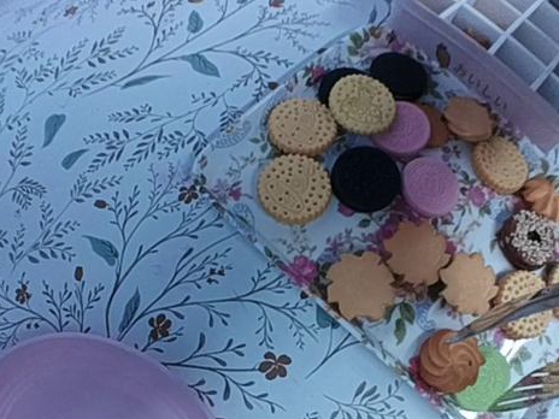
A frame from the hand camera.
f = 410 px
(1) With col = 1 - int(2 * x / width), which index would the pink plate located at (60, 395) get, column 1 or column 0?
Solution: column 1
(2) Should the camera pan right to bring the pink plate located at (60, 395) to the centre of the shot?
Solution: no
